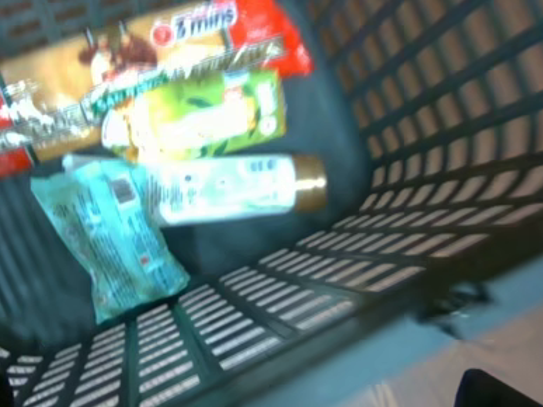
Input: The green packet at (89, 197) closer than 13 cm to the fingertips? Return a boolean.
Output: False
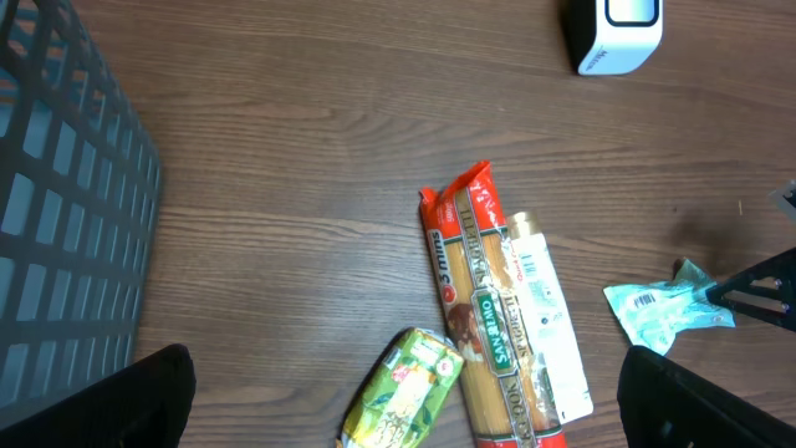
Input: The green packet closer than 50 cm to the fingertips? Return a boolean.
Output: True
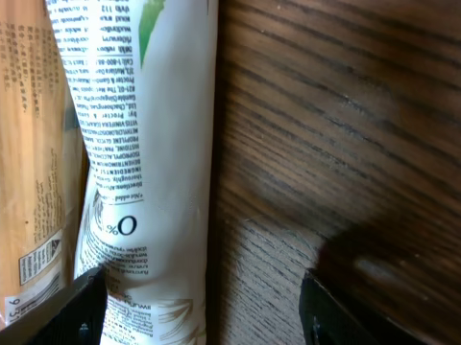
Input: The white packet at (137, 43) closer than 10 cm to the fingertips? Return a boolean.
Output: True
